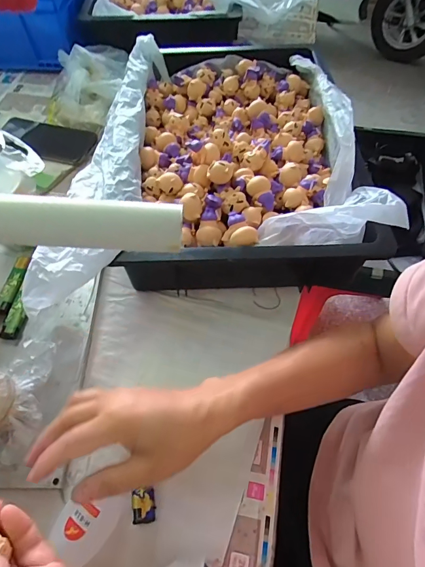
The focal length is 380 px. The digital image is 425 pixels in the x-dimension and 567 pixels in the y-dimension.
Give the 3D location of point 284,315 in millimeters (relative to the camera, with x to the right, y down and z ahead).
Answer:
(87, 39, 456)

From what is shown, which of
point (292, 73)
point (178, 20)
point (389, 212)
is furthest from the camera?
point (178, 20)

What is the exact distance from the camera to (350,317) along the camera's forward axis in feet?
4.116

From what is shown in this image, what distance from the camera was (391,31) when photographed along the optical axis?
1970mm

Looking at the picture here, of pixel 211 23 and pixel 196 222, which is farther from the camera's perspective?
pixel 211 23

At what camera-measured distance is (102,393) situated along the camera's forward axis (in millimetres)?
311

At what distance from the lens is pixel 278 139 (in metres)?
0.536

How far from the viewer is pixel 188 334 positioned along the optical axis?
445 mm

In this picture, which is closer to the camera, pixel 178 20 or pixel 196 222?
pixel 196 222

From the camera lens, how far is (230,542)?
329 mm

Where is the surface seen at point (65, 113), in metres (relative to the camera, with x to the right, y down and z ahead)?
(-0.255, -0.295, 0.651)

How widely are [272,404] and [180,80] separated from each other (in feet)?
1.717

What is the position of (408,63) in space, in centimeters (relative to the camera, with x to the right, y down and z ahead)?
(106.2, -119.1, 205.6)

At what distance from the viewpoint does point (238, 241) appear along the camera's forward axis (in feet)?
1.352

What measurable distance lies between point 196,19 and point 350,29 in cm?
178.4

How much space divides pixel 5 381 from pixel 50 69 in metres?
0.683

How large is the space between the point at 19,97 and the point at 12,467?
66.9 centimetres

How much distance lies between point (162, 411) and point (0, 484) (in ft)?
0.630

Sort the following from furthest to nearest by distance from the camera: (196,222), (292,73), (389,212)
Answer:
(292,73), (196,222), (389,212)

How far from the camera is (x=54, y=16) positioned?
2.326ft

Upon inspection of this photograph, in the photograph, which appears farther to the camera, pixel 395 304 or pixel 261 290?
pixel 261 290

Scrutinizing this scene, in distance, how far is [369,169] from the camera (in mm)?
863

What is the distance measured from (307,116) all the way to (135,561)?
0.575 metres
